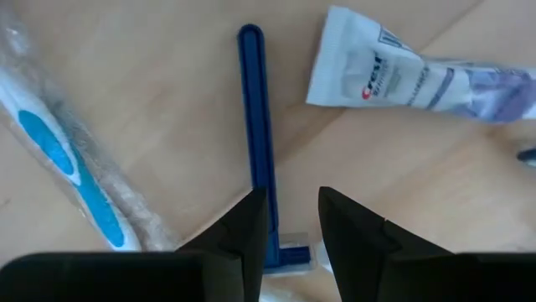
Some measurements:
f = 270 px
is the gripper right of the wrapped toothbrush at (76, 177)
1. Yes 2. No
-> 1
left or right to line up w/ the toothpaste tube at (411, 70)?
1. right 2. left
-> 1
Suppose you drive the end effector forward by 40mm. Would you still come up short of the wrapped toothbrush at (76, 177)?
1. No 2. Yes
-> 1
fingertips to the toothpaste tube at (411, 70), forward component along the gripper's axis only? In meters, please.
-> 0.019m
